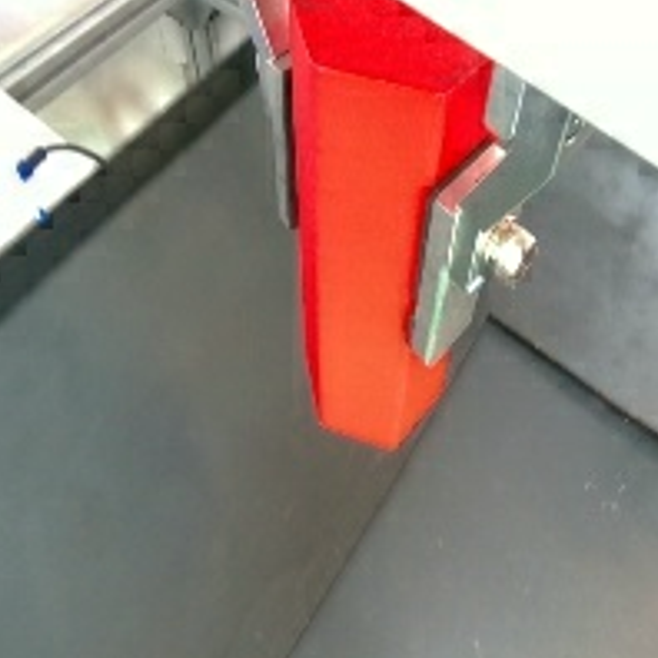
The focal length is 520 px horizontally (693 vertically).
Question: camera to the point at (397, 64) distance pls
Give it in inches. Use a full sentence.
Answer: The camera is separated from the point at (397, 64) by 4.2 inches.

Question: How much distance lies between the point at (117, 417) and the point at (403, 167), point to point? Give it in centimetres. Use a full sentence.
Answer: The actual distance between the point at (117, 417) and the point at (403, 167) is close to 19.6 centimetres.

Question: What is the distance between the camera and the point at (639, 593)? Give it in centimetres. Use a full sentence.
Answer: The z-distance from the camera to the point at (639, 593) is 32.5 centimetres.

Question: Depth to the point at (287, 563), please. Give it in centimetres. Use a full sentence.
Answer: The point at (287, 563) lies at roughly 30.7 centimetres from the camera.

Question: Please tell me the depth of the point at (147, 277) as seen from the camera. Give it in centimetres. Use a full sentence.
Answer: Along the camera's viewing axis, the point at (147, 277) is 26.6 centimetres out.

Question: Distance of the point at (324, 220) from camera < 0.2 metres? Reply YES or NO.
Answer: YES

